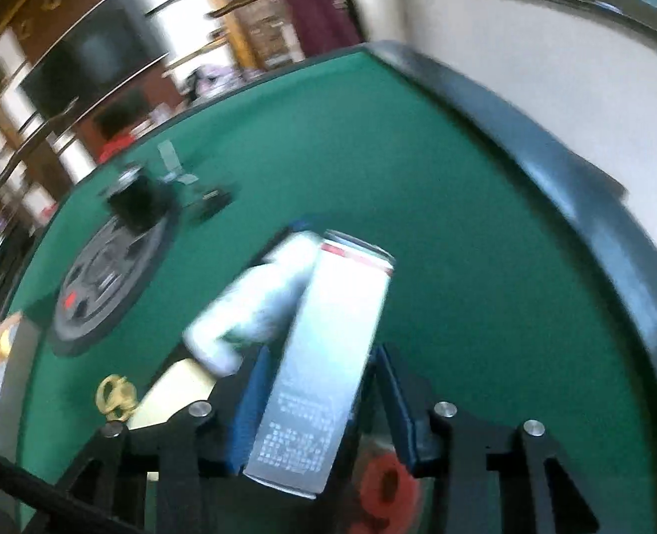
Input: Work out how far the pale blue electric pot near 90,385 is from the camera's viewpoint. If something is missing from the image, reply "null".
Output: null
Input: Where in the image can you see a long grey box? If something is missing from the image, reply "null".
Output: 331,346
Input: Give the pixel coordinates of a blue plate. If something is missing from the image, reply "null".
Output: null
